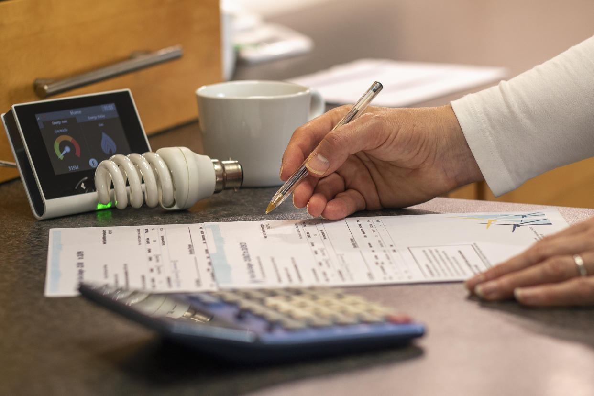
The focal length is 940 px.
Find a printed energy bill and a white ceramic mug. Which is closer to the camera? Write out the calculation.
Printed energy bill: pixel (291, 252), depth ≈ 54.4 cm
White ceramic mug: pixel (254, 123), depth ≈ 65.8 cm
Comparison: 54.4 < 65.8
Closer: printed energy bill
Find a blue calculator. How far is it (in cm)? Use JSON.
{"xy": [262, 320], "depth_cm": 45.0}
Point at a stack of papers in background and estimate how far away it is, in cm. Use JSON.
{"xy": [398, 80], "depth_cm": 99.8}
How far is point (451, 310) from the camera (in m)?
0.49
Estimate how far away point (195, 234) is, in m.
0.57
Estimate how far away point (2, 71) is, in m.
0.67
